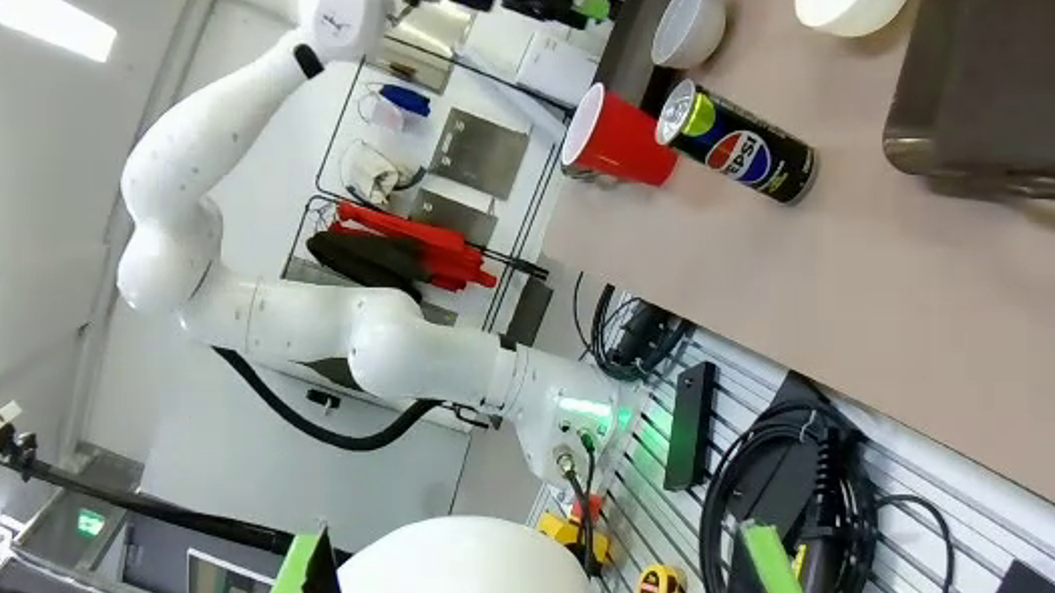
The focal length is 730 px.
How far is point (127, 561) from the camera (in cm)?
494.2
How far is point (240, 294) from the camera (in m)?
0.917
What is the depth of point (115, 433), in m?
4.516
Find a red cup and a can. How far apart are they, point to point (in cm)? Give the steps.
Red cup: at (613, 133), depth: about 75.4 cm
Can: at (710, 129), depth: about 47.7 cm
Offset across the image: about 7.9 cm
Depth offset = 75.4 - 47.7 = 27.7 cm
Distance = sqrt(offset across the image^2 + depth offset^2) = sqrt(7.9^2 + 27.7^2) = 28.8 cm
